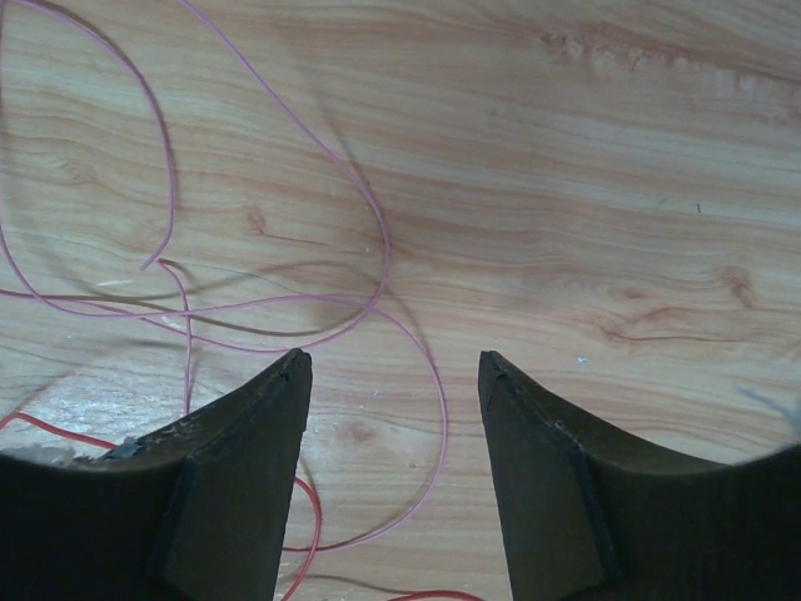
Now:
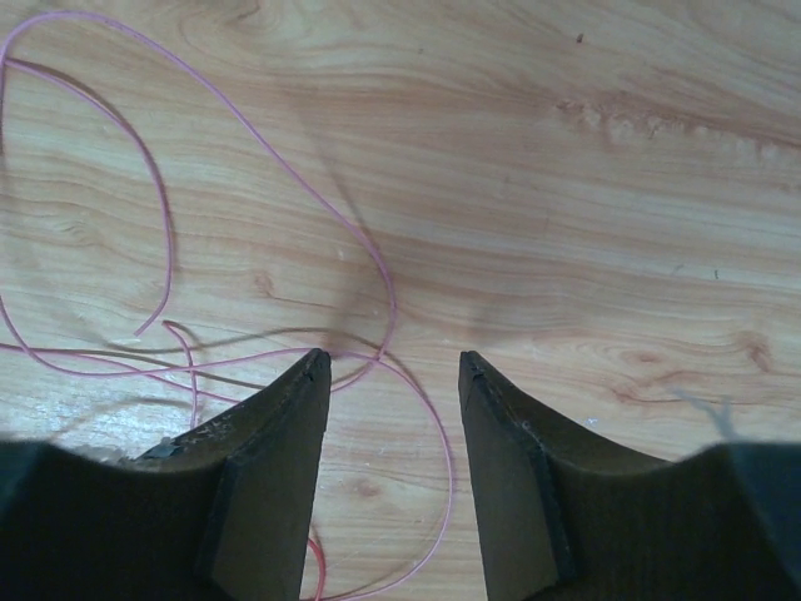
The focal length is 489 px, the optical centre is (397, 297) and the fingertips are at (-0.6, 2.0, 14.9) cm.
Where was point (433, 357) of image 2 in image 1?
[426, 295]
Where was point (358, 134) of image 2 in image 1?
[347, 66]
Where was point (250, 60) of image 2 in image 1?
out of view
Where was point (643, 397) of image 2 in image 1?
[631, 335]
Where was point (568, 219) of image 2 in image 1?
[553, 152]
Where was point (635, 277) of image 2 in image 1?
[619, 211]
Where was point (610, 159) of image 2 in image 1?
[592, 91]
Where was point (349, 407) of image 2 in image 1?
[343, 348]
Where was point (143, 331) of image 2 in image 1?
[138, 271]
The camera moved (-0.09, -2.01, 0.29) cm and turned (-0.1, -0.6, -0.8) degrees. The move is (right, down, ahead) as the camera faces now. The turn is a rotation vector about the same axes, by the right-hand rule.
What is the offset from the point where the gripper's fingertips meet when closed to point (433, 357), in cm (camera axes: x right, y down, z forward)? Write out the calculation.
In image 1: (426, 295)
Lens distortion: small
Without the rotation = (426, 295) rotated by (0.1, 0.6, 0.8) degrees = (431, 295)
Parallax in y = 295 - 357 = -62 px
Pixels from centre = 295 - 297 = -2 px
Depth = (focal length * move down - pixels from centre * move ahead) / parallax = (489 * (-2.01) - (-2) * 0.29) / (-62) = (-982.89 - (-0.58)) / (-62) = -982.31 / (-62) = 15.8 cm
Right of the camera = (x - centre x) * depth / focal length = (433 - 397) * 15.8 / 489 = 1.2 cm
Down from the camera = (y - centre y) * depth / focal length = (357 - 297) * 15.8 / 489 = 1.9 cm
From the fingertips = (right, down, depth) - fingertips = (1.2, 1.9, 15.8) - (-0.6, 2.0, 14.9) = (1.8, -0.1, 0.9) cm
If I closed now, would that point be between the fingertips? maybe
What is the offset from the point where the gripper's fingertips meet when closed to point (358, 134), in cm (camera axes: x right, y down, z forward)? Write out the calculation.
In image 1: (347, 66)
Lens distortion: small
Without the rotation = (347, 66) rotated by (0.1, 0.6, 0.8) degrees = (355, 65)
Parallax in y = 65 - 134 = -69 px
Pixels from centre = 65 - 297 = -232 px
Depth = (focal length * move down - pixels from centre * move ahead) / parallax = (489 * (-2.01) - (-232) * 0.29) / (-69) = (-982.89 - (-67.28)) / (-69) = -915.61 / (-69) = 13.3 cm
Right of the camera = (x - centre x) * depth / focal length = (358 - 397) * 13.3 / 489 = -1.1 cm
Down from the camera = (y - centre y) * depth / focal length = (134 - 297) * 13.3 / 489 = -4.4 cm
From the fingertips = (right, down, depth) - fingertips = (-1.1, -4.4, 13.3) - (-0.6, 2.0, 14.9) = (-0.5, -6.4, -1.6) cm
If I closed now, would that point be between the fingertips? no
